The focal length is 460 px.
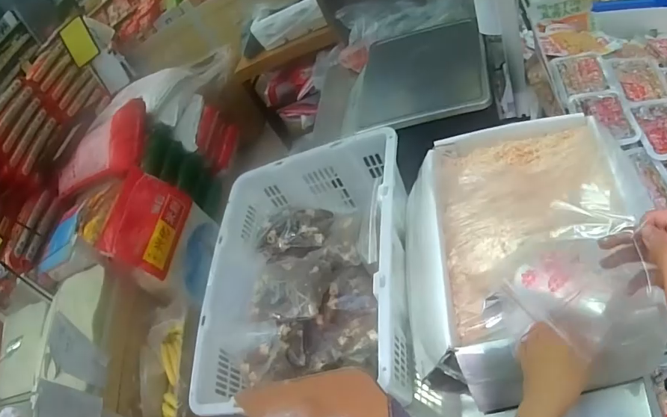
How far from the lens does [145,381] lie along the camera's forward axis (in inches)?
60.97

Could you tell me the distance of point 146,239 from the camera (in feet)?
5.251

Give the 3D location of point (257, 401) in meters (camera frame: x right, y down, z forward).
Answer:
(-0.107, 0.231, 0.544)

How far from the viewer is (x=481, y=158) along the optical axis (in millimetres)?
747

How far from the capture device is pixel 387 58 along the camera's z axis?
0.953m

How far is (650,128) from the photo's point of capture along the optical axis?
72.3cm

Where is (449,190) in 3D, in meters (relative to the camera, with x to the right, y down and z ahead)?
(0.181, -0.030, 0.715)

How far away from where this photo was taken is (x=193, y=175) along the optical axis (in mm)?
2213

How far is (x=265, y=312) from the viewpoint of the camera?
75.9 centimetres

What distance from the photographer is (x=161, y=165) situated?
2.047 meters

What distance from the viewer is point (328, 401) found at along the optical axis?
0.521 meters

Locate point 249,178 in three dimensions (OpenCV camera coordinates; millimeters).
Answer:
(-169, -62, 907)
